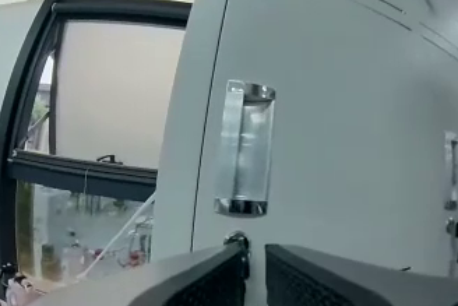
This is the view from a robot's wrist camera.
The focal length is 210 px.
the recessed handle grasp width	4.3 cm.
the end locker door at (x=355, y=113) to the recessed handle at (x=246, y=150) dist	11.8 cm.
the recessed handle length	11.0 cm.
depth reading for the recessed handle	16.7 cm.
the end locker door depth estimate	19.9 cm.
